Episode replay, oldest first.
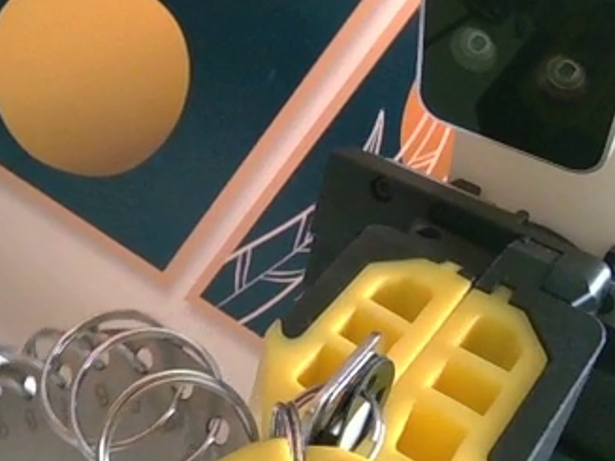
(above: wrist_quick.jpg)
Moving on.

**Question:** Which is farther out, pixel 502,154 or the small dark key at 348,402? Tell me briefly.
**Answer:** pixel 502,154

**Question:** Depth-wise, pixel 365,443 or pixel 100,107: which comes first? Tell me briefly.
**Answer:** Pixel 365,443 is closest.

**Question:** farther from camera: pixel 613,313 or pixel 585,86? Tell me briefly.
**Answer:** Pixel 613,313 is the farther one.

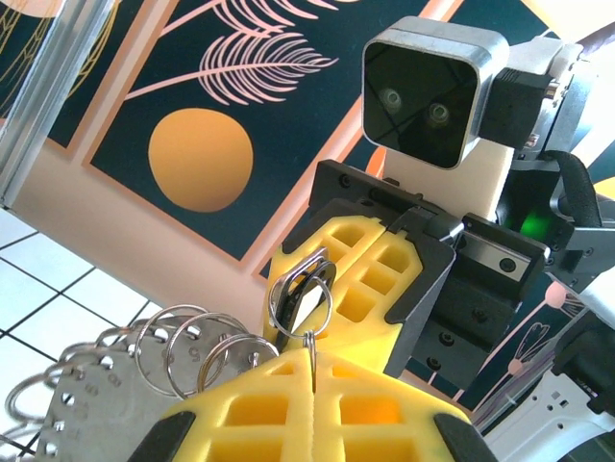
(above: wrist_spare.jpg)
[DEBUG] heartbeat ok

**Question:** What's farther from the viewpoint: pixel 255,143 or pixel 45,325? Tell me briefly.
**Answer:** Pixel 255,143 is deeper.

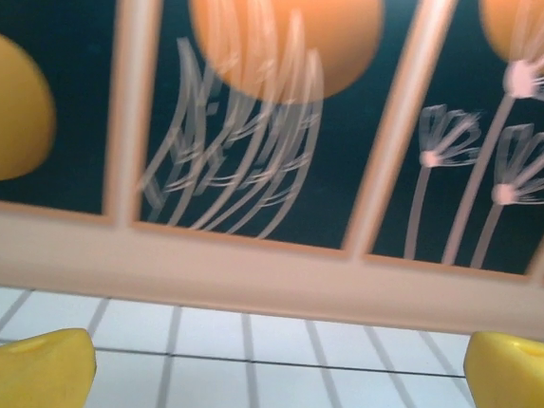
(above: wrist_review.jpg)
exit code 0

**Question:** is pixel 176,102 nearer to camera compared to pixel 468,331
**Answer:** Yes

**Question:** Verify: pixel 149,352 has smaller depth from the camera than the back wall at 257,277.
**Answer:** Yes

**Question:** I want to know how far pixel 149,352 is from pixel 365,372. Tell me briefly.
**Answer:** 28.4 cm

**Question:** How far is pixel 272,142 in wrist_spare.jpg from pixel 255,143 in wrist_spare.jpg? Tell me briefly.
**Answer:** I'd say 2.8 cm.

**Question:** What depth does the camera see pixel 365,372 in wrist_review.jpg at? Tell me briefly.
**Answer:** Depth: 50.0 cm.

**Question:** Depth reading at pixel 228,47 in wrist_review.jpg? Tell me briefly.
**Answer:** It's roughly 45.9 cm from the lens.

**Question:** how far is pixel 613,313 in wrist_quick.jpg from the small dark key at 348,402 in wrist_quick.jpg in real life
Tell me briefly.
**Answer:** It's about 8.2 cm.

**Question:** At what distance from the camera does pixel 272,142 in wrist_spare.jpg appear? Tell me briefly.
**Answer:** 64.1 cm or so.

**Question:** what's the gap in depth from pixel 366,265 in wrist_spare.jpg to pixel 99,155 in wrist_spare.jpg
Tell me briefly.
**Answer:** 51.3 cm, approximately.

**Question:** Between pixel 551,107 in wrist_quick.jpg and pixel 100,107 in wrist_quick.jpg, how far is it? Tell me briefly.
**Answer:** Straight line: 56.7 cm.

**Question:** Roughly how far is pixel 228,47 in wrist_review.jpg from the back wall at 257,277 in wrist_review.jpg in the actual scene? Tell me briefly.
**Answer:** They're about 32.6 cm apart.

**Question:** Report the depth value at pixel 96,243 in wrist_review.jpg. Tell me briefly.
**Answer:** Roughly 52.3 cm from the viewpoint.

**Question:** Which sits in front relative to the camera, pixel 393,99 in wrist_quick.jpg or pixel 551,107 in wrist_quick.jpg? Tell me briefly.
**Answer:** It's pixel 551,107 in wrist_quick.jpg.

